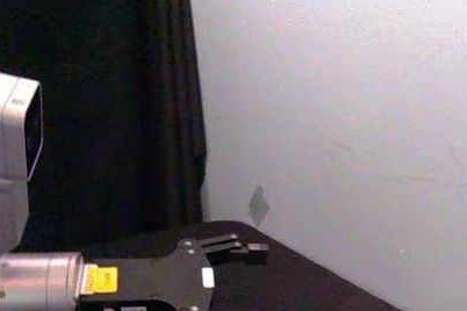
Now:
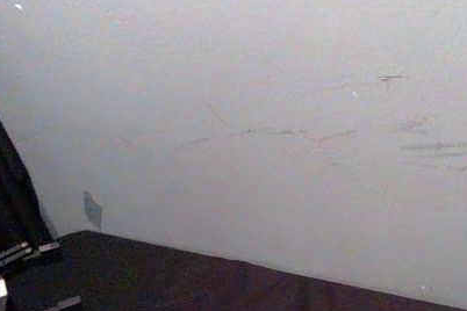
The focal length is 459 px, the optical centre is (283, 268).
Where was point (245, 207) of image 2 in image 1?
[444, 262]
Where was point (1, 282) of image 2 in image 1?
[210, 271]
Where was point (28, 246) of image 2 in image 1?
[237, 239]
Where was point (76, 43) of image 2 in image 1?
[318, 45]
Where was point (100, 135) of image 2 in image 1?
[302, 139]
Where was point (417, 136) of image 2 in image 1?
out of view
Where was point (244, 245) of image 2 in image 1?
[422, 300]
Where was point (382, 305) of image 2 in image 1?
out of view
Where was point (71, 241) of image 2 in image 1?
[227, 229]
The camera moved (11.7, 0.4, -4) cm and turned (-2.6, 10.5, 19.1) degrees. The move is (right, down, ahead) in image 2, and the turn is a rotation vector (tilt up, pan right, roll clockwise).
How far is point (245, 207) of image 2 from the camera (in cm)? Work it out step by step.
Match in image 1: (444, 262)
Lens distortion: small
Without the rotation = (444, 262) rotated by (2.6, -10.5, -19.1) degrees = (343, 205)
Disparity in x = 343 - 245 = 98 px
Pixels from centre = 343 - 283 = 60 px
Depth = (focal length * move right - pixels from centre * move ahead) / disparity = (459 * 11.7 - 60 * (-4)) / 98 = (5370.3 - (-240)) / 98 = 5610.3 / 98 = 57.2 cm
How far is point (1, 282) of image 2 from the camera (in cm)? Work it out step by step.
Match in image 1: (210, 271)
Lens distortion: small
Without the rotation = (210, 271) rotated by (2.6, -10.5, -19.1) degrees = (124, 289)
Disparity in x = 124 - 1 = 123 px
Pixels from centre = 124 - 283 = -159 px
Depth = (focal length * move right - pixels from centre * move ahead) / disparity = (459 * 11.7 - (-159) * (-4)) / 123 = (5370.3 - 636) / 123 = 4734.3 / 123 = 38.5 cm
